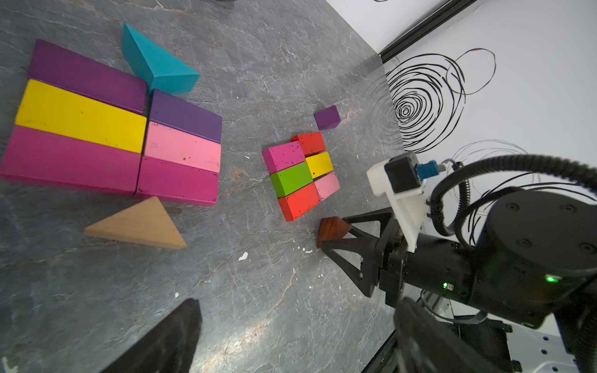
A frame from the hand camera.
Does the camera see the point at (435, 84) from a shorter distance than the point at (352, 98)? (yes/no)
no
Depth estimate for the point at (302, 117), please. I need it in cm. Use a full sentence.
The point at (302, 117) appears at a camera distance of 34.0 cm.
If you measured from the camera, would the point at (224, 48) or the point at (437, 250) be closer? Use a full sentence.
For the point at (224, 48) versus the point at (437, 250), closer to the camera is the point at (437, 250).
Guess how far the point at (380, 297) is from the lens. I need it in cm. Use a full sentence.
In this image, the depth of the point at (380, 297) is roughly 37.8 cm.
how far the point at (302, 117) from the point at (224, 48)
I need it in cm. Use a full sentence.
The point at (302, 117) and the point at (224, 48) are 14.0 cm apart.
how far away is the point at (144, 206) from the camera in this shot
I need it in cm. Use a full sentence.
Relative to the camera, the point at (144, 206) sits at a depth of 14.1 cm.
